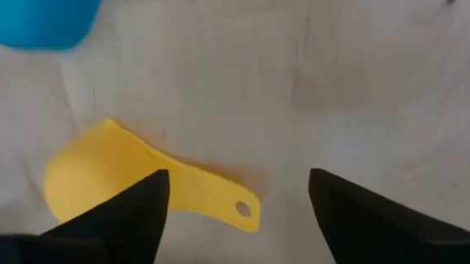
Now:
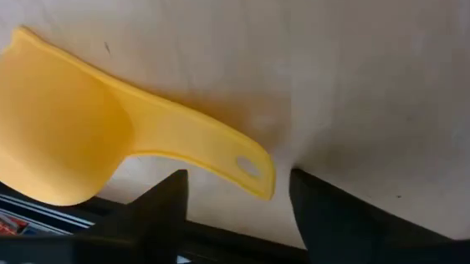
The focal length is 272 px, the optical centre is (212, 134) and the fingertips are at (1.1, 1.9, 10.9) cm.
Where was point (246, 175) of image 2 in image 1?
[240, 215]
